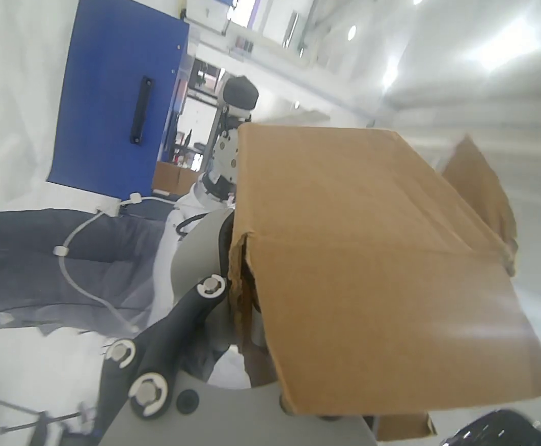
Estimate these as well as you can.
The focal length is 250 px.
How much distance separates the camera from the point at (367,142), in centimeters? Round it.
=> 13 cm
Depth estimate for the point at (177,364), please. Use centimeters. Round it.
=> 6 cm
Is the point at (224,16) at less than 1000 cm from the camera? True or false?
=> true
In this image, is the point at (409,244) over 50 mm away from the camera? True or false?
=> true
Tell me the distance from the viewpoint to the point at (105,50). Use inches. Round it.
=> 17 in
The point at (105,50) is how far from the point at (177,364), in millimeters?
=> 591 mm
